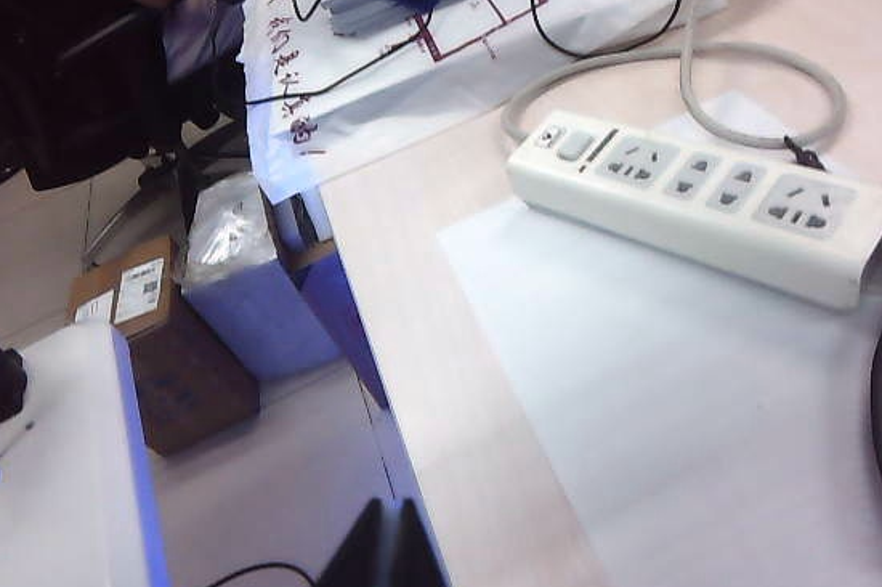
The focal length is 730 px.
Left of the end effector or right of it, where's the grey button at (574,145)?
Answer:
right
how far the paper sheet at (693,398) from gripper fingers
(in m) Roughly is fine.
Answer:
~0.26 m
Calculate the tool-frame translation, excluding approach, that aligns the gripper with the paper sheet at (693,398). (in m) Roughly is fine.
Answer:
right by 0.11 m, down by 0.15 m
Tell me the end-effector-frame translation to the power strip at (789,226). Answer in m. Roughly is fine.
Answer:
right by 0.15 m, down by 0.09 m, forward by 0.22 m
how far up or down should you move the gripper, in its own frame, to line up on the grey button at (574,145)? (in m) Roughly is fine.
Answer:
down by 0.10 m
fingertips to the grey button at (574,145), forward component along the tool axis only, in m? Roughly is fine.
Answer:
~0.32 m
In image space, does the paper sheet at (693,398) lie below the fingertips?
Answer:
no
